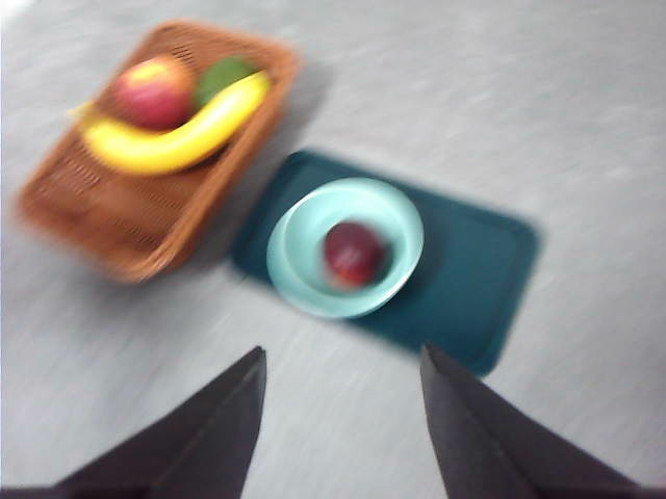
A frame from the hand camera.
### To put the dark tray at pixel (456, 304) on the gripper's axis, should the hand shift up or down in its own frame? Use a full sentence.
In the gripper's frame, pointing straight at the dark tray at pixel (456, 304) requires the gripper to move down.

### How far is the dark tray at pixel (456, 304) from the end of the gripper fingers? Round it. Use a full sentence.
The gap from the gripper tips to the dark tray at pixel (456, 304) is around 30 cm.

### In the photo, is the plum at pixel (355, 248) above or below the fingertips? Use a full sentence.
In the photo, the plum at pixel (355, 248) is above the fingertips.

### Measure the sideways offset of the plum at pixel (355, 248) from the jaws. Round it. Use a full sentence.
Lining my fingers up with the plum at pixel (355, 248) takes a sideways move of 1 cm right.

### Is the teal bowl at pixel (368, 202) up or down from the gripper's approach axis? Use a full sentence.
For pointing at the teal bowl at pixel (368, 202), the required vertical shift in the gripper's own frame is down.

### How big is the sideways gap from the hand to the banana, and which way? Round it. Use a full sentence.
To be in line with the banana, the fingertips should slide 21 cm left.

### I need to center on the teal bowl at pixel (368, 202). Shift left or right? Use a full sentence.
To center on the teal bowl, the arm must translate right.

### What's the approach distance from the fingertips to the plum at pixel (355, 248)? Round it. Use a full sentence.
Counting only the direction the gripper points, the plum at pixel (355, 248) is ahead of the jaw tips by 25 cm.

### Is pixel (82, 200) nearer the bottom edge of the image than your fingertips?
No.

